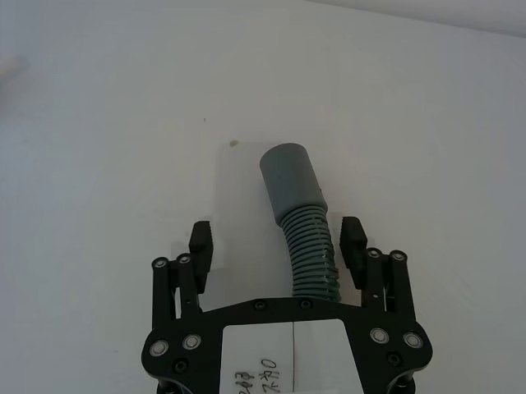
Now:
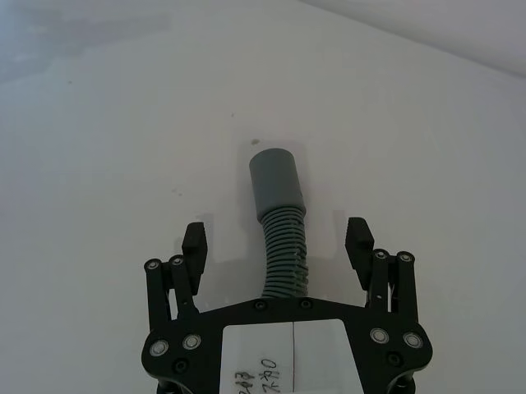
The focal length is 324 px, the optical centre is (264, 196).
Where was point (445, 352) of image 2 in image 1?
[471, 330]
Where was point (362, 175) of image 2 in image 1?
[346, 158]
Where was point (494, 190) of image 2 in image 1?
[484, 148]
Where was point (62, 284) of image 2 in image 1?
[38, 344]
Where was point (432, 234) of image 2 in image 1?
[432, 206]
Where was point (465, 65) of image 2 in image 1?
[427, 25]
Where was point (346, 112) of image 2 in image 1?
[316, 95]
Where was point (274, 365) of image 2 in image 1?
on the gripper
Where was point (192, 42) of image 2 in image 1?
[138, 50]
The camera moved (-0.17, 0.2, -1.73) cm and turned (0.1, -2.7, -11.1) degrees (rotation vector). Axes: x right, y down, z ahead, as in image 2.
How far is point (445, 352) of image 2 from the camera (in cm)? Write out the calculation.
Match in image 1: (471, 330)
Lens distortion: small
With the camera's turn undone = (471, 330) rotated by (-0.1, 2.7, 11.1) degrees = (462, 375)
Disparity in y = 375 - 352 = 23 px
Pixels from centre = 375 - 196 = 179 px
Depth = (focal length * move down - pixels from centre * move ahead) / disparity = (324 * 0.2 - 179 * (-1.73)) / 23 = (64.8 - (-309.67)) / 23 = 374.47 / 23 = 16.3 cm
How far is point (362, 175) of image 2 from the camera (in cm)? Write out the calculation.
Match in image 1: (346, 158)
Lens distortion: small
With the camera's turn undone = (346, 158) rotated by (-0.1, 2.7, 11.1) degrees = (368, 176)
Disparity in x = 368 - 362 = 6 px, too small to triangulate
Depth ≈ 20.8 cm
